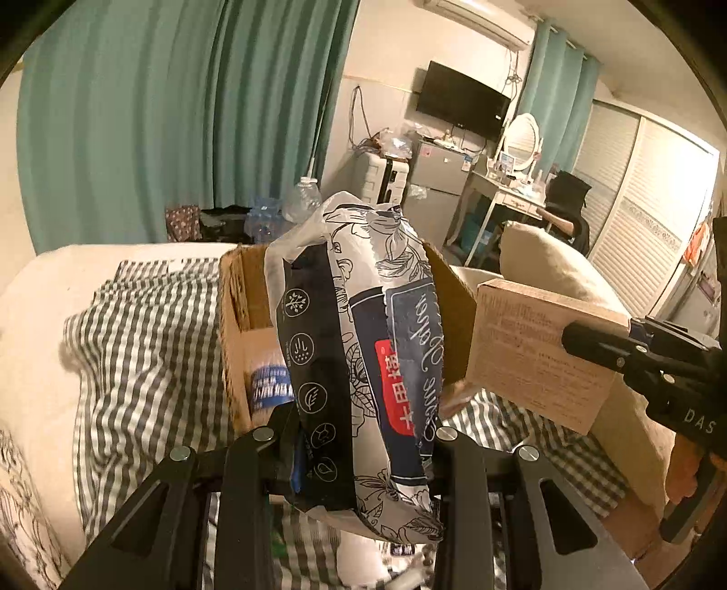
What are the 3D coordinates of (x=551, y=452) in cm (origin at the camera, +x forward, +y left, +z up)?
(30.0, -29.5, -20.9)

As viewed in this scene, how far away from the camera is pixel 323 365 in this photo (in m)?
0.08

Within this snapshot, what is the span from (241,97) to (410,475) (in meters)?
2.04

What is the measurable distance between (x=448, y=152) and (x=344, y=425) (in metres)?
1.80

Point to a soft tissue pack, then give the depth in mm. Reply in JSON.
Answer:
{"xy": [359, 317], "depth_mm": 79}

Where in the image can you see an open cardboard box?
[236, 317]

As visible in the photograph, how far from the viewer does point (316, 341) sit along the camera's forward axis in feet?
0.27

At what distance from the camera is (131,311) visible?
31.0cm

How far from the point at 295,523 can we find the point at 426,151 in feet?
5.76

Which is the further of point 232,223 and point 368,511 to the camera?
point 232,223

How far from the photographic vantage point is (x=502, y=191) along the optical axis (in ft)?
5.15

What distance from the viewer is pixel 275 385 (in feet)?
0.89

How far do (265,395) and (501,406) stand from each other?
0.34m

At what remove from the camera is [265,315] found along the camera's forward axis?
37.4cm

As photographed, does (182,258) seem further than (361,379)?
Yes

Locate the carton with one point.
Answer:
(536, 354)

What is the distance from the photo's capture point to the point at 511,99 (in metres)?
1.39

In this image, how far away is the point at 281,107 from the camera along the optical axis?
1438 millimetres

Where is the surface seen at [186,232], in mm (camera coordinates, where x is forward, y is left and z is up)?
(1431, 1010, 482)

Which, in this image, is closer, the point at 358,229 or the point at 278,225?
the point at 358,229
